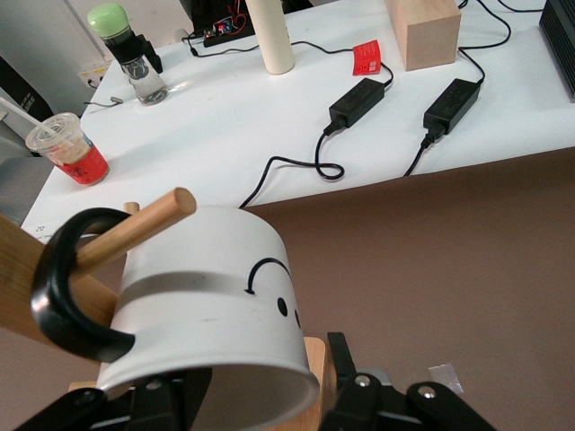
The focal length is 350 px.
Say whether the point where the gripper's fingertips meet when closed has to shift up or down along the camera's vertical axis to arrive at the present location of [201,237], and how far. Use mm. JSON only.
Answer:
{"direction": "up", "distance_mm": 54}

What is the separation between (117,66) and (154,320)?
3.578ft

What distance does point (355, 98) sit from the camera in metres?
0.628

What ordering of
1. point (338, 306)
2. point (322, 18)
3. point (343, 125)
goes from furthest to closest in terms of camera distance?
point (322, 18)
point (343, 125)
point (338, 306)

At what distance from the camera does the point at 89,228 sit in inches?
5.24

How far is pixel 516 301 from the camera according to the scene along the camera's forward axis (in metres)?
0.384

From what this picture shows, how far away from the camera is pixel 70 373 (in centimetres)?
45.9

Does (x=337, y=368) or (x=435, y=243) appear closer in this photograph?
(x=337, y=368)

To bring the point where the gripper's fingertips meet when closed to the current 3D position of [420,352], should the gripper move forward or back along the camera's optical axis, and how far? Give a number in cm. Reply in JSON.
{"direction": "forward", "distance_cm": 21.1}

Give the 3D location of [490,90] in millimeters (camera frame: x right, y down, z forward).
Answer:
(351, -227, 606)

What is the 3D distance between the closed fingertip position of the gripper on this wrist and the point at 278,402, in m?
0.034

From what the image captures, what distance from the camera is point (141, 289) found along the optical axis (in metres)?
0.144

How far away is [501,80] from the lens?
2.014 feet

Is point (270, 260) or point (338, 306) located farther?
point (338, 306)

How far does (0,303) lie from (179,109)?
2.438 feet

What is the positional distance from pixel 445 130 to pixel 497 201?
0.157 metres

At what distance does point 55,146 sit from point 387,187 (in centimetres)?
57.9

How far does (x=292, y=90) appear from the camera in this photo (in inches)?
28.99

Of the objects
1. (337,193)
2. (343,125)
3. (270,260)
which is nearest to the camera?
(270,260)

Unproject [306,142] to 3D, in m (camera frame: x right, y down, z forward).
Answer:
(0.030, -0.139, 0.626)

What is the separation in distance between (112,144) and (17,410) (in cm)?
52.2

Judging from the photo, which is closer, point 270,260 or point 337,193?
point 270,260

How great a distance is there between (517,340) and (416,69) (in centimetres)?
53.4

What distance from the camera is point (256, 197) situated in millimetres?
572

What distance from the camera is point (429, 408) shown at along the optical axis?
9.8 centimetres

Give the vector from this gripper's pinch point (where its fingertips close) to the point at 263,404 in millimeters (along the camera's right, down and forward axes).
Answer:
(-4, 35, 18)

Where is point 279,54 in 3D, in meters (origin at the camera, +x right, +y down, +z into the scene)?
(-0.023, -0.361, 0.756)
